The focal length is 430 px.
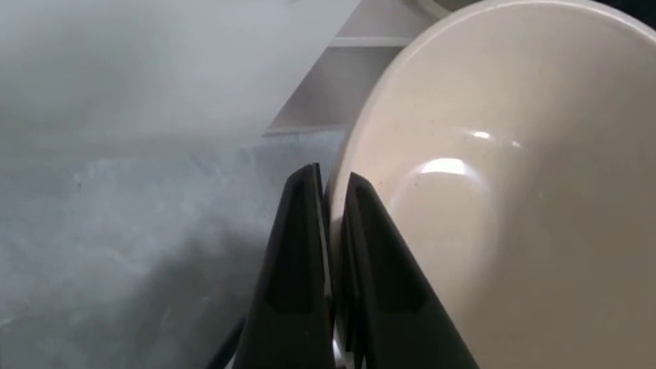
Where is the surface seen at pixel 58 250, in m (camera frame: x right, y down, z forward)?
(-0.443, 0.108, 0.672)

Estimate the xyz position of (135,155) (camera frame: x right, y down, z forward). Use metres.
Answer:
(-0.312, -0.047, 0.681)

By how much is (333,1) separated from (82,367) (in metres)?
0.666

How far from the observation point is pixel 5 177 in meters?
0.659

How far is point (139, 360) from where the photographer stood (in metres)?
0.693

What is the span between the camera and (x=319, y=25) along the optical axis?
40.4 centimetres

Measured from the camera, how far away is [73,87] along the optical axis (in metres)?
0.404

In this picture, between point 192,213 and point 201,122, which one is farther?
point 192,213

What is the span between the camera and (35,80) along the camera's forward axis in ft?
1.213

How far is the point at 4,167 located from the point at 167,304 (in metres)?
0.331

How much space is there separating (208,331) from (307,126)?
1.373 feet

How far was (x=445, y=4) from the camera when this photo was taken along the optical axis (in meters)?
0.530

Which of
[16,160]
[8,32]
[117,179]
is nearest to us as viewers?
[8,32]

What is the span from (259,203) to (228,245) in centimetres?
10.3

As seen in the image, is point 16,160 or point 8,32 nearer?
point 8,32

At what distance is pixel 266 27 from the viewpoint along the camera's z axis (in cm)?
38.3

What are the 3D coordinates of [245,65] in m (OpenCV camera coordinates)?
(-0.086, -0.123, 0.446)

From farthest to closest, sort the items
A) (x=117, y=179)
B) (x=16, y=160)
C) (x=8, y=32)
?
(x=117, y=179) → (x=16, y=160) → (x=8, y=32)

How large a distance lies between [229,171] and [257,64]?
0.400 metres

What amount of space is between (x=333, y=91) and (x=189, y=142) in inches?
12.12

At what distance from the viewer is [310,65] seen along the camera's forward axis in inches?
19.14

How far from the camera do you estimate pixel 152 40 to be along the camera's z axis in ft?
1.167

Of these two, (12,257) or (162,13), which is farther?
(12,257)
